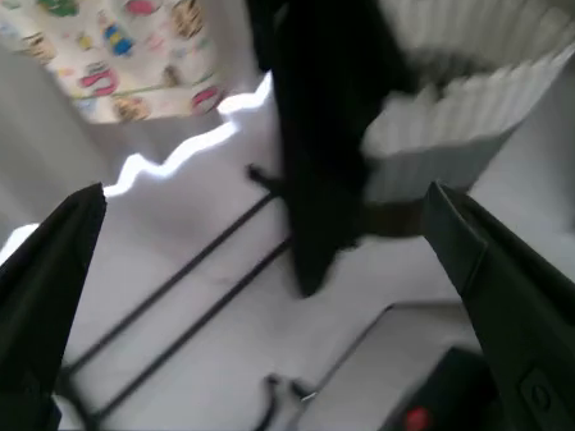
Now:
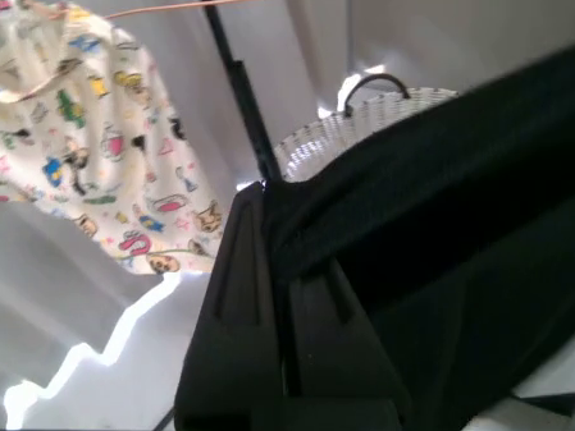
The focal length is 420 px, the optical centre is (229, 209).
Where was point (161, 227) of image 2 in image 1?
[130, 46]
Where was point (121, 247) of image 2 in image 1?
[81, 83]
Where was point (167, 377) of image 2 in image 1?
[125, 286]
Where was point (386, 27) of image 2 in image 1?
out of view
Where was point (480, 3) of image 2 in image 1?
out of view
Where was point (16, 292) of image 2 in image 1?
out of view
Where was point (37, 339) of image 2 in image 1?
out of view
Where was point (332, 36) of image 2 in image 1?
out of view
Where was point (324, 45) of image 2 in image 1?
out of view
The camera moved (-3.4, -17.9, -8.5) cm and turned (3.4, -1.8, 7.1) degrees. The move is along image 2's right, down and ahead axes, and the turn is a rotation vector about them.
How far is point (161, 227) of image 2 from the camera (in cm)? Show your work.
In image 1: (130, 46)
Lens distortion: small
Corrected for the turn = (130, 46) rotated by (-3.4, 1.8, -7.1) degrees = (128, 87)
Disparity in y = 87 - 227 = -140 px
Pixels from centre = 87 - 209 = -122 px
Depth = (focal length * move down - pixels from centre * move ahead) / disparity = (420 * (-17.9) - (-122) * (-8.5)) / (-140) = (-7518 - 1037) / (-140) = -8555 / (-140) = 61.1 cm
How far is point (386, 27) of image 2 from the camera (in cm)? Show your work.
In image 1: out of view, so can't triangulate
Depth by eye: about 150.7 cm
